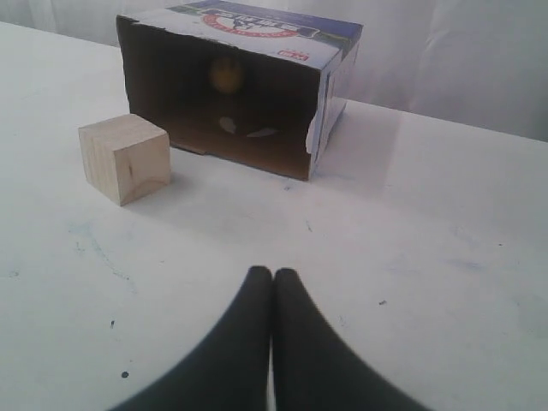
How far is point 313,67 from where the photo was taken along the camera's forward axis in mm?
413

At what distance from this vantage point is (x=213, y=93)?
0.657 metres

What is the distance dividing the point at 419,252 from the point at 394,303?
2.99 inches

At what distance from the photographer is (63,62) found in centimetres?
73.4

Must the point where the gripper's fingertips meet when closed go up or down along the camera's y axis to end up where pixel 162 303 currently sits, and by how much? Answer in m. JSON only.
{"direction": "down", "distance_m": 0.056}

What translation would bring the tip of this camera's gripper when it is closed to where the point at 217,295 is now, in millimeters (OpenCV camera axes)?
(-43, 54, 213)

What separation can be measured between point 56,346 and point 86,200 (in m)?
0.167

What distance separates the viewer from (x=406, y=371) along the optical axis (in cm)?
29.4

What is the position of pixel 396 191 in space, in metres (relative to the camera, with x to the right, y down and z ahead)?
(0.141, 0.004, 0.486)

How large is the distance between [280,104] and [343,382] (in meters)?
0.613

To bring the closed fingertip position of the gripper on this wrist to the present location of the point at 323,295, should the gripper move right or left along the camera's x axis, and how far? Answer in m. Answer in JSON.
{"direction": "right", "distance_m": 0.041}

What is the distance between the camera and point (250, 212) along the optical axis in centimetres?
42.6

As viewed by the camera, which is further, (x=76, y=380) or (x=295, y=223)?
(x=295, y=223)

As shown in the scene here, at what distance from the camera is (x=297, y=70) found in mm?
434

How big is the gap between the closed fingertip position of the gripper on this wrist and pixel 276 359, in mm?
26

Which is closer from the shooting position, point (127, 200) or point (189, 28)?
point (127, 200)

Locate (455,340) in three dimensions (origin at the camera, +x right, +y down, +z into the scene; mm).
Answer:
(137, 115, 320)

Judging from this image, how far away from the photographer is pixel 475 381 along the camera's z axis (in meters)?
0.293

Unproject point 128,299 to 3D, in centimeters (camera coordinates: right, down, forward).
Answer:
(-11.0, 8.5, 32.2)

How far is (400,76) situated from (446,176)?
27.7cm

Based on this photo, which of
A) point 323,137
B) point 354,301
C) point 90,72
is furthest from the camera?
point 90,72

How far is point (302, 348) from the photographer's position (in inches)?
3.03

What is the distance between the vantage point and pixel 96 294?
323 millimetres

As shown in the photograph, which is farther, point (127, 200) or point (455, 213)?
point (455, 213)

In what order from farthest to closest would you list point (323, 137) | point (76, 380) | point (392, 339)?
1. point (323, 137)
2. point (392, 339)
3. point (76, 380)

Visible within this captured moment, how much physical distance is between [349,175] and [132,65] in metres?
0.288
